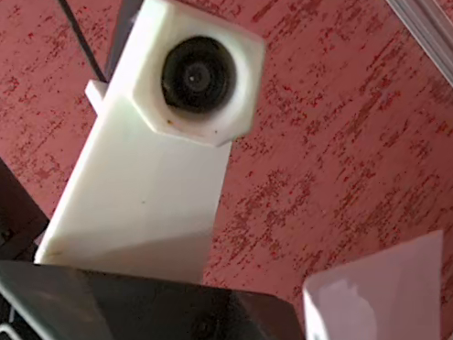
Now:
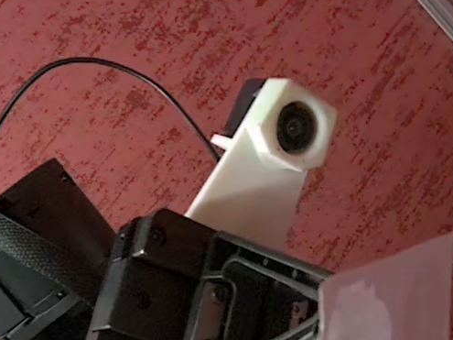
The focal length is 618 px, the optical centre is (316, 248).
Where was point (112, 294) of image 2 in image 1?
moved
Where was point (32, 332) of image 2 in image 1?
moved
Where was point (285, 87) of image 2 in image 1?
moved
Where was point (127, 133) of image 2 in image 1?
hidden
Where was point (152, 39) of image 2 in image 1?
hidden
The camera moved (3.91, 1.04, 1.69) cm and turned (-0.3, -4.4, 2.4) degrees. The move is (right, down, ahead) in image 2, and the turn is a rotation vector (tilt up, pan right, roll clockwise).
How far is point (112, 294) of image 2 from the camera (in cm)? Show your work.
Same point in image 1: it moved, so can't triangulate
Depth by eye ~ 23.7 cm
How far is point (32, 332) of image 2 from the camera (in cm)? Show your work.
Same point in image 1: it moved, so can't triangulate
Depth by eye ~ 30.0 cm
